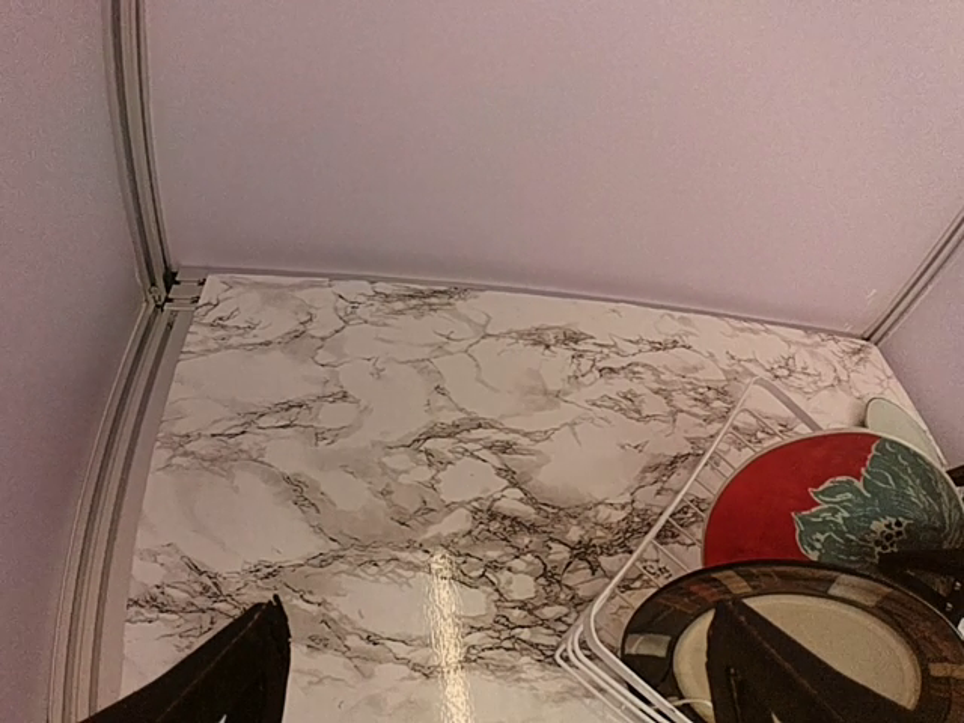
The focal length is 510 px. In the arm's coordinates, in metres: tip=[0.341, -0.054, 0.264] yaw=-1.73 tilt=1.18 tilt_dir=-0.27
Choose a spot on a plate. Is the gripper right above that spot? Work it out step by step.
Plate: at (868, 628)
Where the gripper would land: (398, 710)
Gap right in the image ≈ 0.210 m
Gap up in the image ≈ 0.004 m
Image right, in the arm's axes = (cos(yaw), sin(yaw)) = (cos(-1.73), sin(-1.73)) = (-0.159, -0.987)
Image up, in the arm's axes = (-sin(yaw), cos(yaw)) = (0.987, -0.159)
Move = gap right × image right + gap up × image up = 0.210 × (-0.159, -0.987) + 0.004 × (0.987, -0.159) = (-0.029, -0.208) m
Target = tip + move = (0.341, -0.054) + (-0.029, -0.208) = (0.312, -0.262) m
Distance to move = √((-0.029)² + (-0.208)²) = 0.210 m
Lined up (within 0.02 m)? 0.210 ≥ 0.02, so no
